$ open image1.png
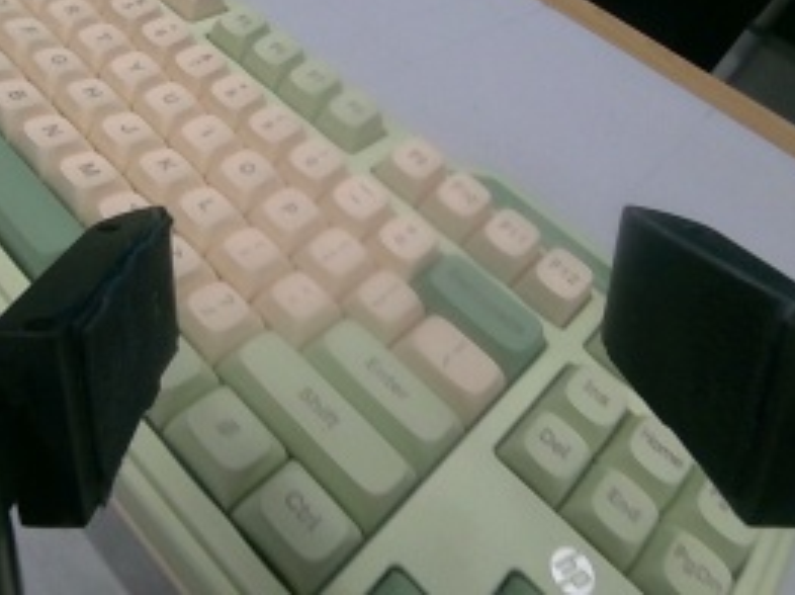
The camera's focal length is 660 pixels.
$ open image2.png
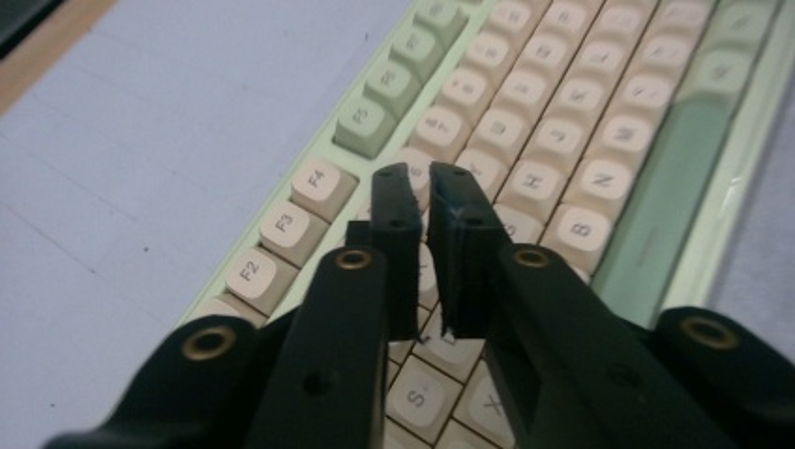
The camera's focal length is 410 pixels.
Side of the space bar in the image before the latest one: left.
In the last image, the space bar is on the right.
